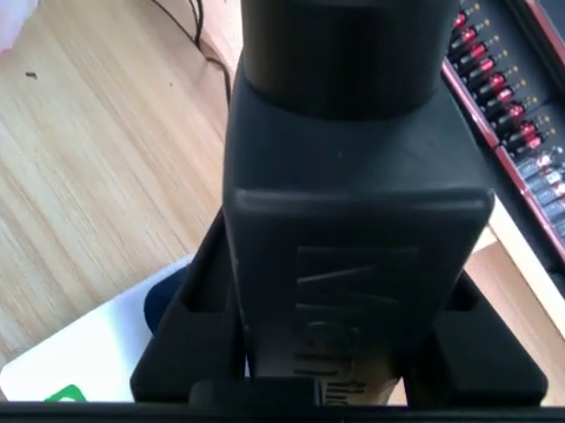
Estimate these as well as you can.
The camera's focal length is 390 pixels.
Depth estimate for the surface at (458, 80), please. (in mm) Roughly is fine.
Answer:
around 1537 millimetres
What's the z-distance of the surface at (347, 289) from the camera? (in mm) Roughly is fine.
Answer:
around 63 millimetres
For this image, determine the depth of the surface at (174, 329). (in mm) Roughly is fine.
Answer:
around 75 millimetres
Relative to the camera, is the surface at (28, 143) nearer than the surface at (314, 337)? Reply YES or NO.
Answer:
NO
